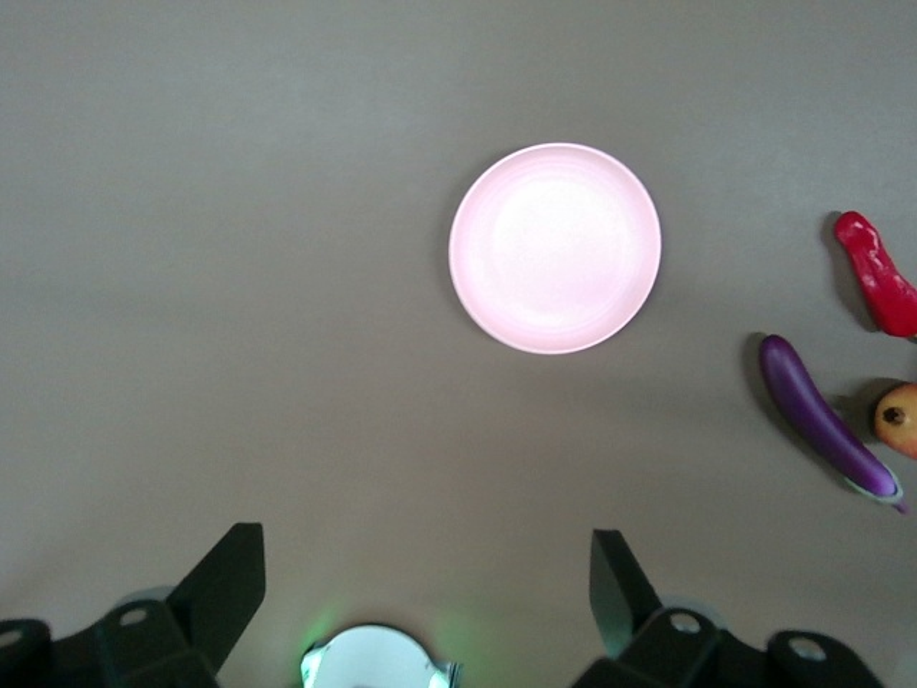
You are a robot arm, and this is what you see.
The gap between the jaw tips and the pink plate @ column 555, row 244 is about 42.7 cm.
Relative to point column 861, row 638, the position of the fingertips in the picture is higher.
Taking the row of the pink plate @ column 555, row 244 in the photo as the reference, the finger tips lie below it.
